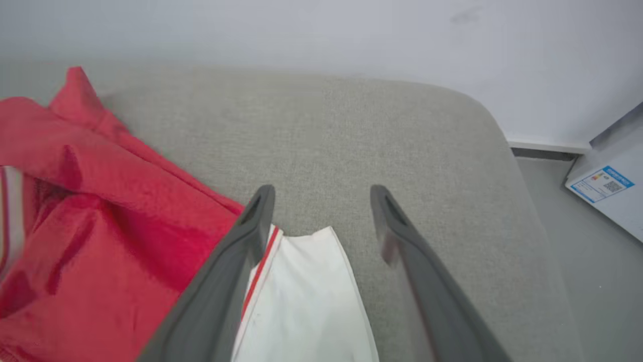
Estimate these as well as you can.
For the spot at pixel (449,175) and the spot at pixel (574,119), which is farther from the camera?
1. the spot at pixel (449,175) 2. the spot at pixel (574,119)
2. the spot at pixel (574,119)
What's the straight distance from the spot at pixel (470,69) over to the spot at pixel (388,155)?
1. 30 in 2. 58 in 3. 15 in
3. 15 in
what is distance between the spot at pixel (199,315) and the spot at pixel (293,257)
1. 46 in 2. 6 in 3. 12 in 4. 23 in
2. 6 in
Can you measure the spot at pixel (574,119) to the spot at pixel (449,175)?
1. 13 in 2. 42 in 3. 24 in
3. 24 in
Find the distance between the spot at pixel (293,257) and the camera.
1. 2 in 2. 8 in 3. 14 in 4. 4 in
2. 8 in
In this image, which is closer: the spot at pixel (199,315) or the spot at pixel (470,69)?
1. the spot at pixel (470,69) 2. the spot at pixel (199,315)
2. the spot at pixel (199,315)
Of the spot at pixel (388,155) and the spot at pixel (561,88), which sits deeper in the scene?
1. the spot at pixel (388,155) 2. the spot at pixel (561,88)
2. the spot at pixel (561,88)
